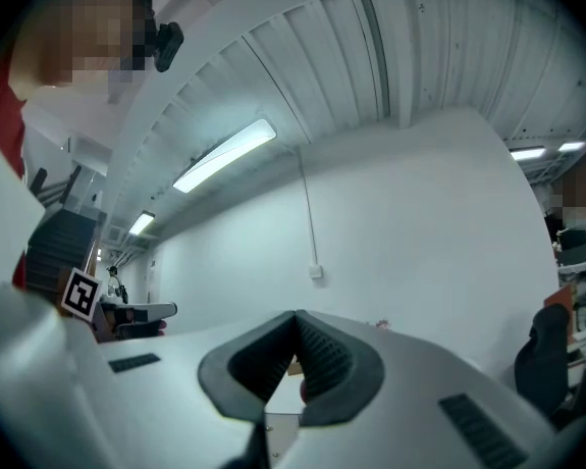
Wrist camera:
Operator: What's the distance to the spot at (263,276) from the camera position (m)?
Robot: 1.31m
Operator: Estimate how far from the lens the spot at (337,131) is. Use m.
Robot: 1.36m
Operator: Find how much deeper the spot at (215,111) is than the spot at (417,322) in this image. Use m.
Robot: 0.33m
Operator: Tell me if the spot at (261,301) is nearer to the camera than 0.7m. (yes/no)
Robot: no
